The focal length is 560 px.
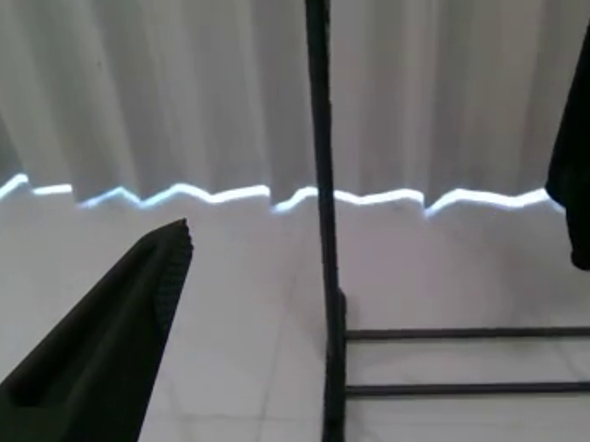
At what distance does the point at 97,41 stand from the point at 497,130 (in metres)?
1.01

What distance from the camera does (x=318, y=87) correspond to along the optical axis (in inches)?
28.66

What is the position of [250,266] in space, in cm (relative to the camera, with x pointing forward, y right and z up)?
(131.0, -9.9, -10.7)

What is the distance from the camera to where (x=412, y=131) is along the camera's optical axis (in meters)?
1.46

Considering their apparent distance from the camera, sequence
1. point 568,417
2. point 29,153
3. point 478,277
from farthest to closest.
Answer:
point 29,153 > point 478,277 > point 568,417

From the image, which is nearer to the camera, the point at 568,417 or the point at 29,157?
the point at 568,417

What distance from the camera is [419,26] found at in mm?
1303

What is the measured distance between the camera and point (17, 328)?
1183mm

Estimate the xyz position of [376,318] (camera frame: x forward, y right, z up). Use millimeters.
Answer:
(1141, 173, -206)

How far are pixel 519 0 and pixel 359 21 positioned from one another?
0.37m

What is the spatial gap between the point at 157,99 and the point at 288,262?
573mm

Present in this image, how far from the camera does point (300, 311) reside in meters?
1.17

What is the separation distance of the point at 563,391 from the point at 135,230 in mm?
1053

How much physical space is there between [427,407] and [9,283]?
0.97 metres

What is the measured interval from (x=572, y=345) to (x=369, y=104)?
765 millimetres

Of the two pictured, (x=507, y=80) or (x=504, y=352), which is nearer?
(x=504, y=352)

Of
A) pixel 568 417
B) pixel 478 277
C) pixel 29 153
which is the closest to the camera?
pixel 568 417

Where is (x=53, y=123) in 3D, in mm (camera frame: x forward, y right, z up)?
(1517, -616, 250)

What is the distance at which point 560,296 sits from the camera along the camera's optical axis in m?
1.15

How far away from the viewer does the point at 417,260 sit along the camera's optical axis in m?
1.29

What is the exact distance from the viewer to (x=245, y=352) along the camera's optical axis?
1077 mm

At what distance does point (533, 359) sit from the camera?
100.6cm
